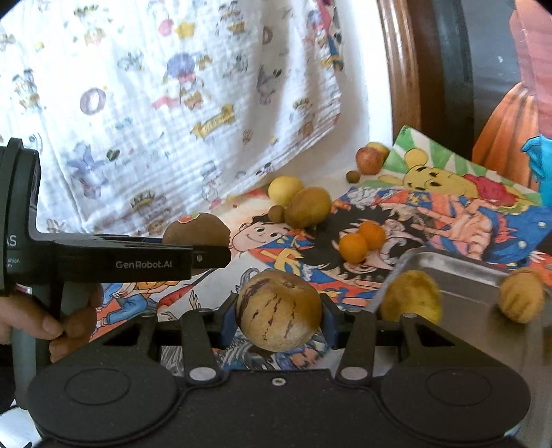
1. Looking at the round tan fruit at x=278, y=310, how wide is it, in millimetres?
40 millimetres
2. closer to camera: the metal tray or the round tan fruit at x=278, y=310?
The round tan fruit.
